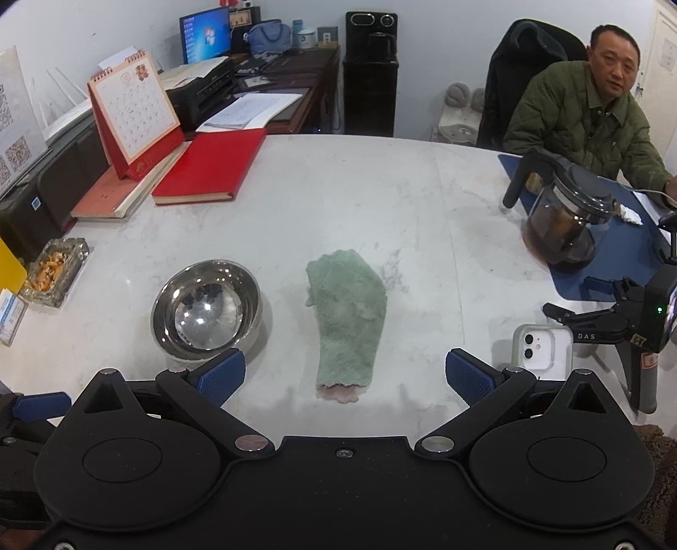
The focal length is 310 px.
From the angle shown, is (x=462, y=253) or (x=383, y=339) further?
(x=462, y=253)

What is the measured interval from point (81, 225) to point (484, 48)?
221.8 centimetres

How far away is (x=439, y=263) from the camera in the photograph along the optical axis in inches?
16.59

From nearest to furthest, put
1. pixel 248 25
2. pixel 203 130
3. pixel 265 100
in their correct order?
pixel 203 130 < pixel 265 100 < pixel 248 25

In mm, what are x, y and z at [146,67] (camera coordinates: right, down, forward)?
(-416, -442, 458)

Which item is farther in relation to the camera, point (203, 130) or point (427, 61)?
point (427, 61)

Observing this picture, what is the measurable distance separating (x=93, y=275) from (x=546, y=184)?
746mm

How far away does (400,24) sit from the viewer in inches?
56.77

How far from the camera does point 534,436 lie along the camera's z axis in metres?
0.053

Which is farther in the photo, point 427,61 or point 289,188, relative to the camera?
point 427,61

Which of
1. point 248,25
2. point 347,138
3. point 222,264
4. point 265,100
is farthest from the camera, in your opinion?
point 248,25

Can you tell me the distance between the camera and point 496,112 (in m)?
1.105

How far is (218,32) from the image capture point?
118.1cm

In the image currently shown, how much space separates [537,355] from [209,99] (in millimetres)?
1064

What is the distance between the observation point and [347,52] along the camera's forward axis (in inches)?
60.37

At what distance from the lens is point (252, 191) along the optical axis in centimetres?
53.4

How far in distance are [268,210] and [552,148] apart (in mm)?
959

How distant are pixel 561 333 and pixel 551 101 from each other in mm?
888

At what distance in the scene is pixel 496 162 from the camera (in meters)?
0.599

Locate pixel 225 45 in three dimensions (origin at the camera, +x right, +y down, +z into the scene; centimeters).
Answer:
(-65.5, -128.4, 130.9)

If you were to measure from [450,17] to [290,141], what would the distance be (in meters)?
1.662

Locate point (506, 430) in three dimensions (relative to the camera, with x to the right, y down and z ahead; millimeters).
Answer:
(36, 34, 58)

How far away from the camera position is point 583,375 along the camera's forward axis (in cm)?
7.5
